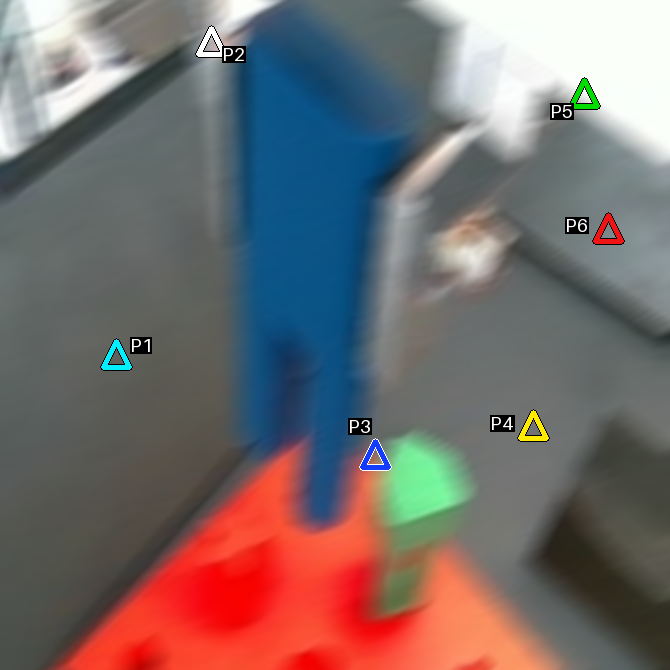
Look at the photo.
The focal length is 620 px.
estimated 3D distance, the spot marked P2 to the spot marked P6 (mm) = 550
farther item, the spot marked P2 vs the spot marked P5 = spot marked P2
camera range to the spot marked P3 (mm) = 504
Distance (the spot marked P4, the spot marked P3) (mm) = 135
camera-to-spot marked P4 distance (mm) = 529
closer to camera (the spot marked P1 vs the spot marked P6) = spot marked P1
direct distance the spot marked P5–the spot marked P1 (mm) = 399
